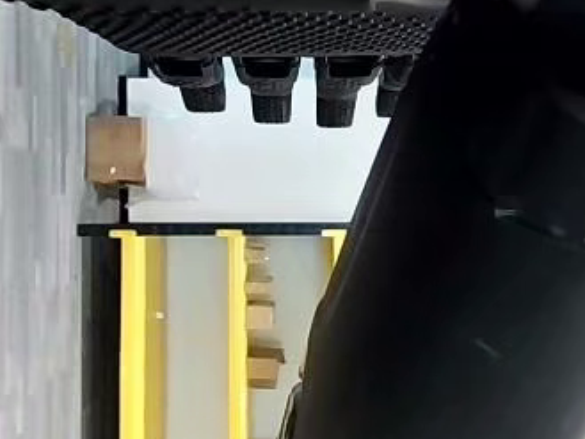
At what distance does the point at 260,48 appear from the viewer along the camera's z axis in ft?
0.303

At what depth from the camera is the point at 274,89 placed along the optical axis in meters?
0.151

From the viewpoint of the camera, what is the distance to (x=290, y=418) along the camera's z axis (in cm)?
7.7

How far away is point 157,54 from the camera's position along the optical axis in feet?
0.336

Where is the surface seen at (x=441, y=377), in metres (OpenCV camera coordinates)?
(0.015, 0.016, 0.056)

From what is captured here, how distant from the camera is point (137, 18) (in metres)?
0.076

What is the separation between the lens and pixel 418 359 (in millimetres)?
56

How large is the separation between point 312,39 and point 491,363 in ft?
0.171

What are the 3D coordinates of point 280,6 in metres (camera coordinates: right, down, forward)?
(-0.001, -0.023, 0.057)

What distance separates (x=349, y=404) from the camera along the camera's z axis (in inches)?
2.49

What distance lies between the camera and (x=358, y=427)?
6.3cm

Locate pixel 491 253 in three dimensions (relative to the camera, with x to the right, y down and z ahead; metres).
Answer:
(0.018, 0.003, 0.050)

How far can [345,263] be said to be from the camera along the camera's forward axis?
2.51 inches
